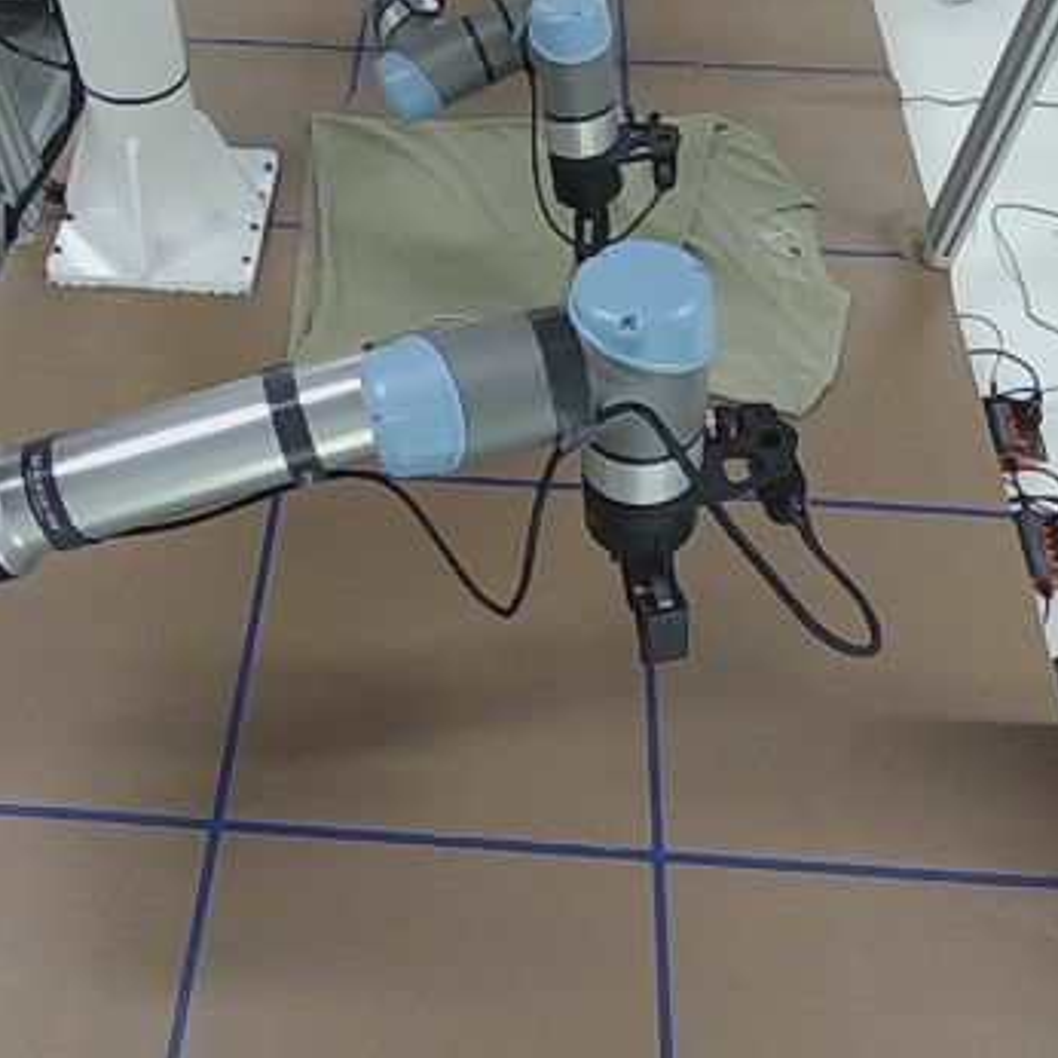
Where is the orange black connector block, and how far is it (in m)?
(1013, 417), 1.380 m
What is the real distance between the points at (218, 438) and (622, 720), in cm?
54.3
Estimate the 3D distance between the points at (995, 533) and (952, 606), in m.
0.12
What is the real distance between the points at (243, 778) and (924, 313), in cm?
99.0
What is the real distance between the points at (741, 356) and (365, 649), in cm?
58.4
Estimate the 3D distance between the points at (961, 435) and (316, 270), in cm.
79.6
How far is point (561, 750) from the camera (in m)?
1.07
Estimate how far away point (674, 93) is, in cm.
166.1
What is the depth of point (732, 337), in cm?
136.6
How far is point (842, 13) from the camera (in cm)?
178.4
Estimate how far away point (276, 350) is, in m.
1.37
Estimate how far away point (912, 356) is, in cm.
135.7
